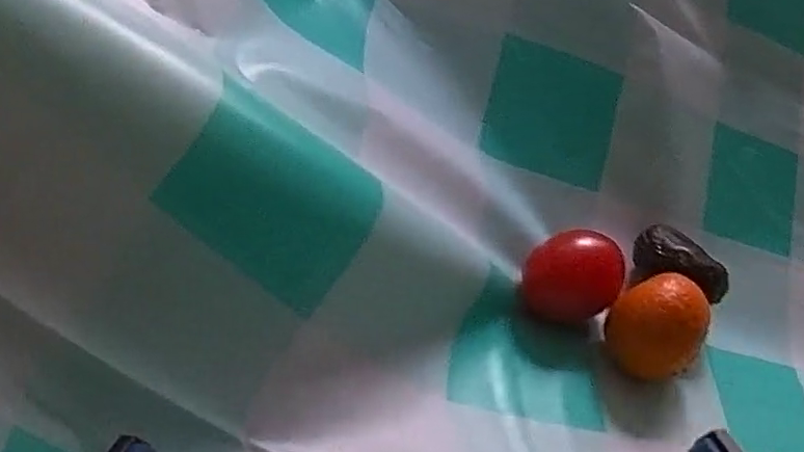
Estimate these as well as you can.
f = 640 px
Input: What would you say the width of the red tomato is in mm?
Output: 38 millimetres
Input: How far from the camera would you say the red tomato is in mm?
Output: 222 millimetres
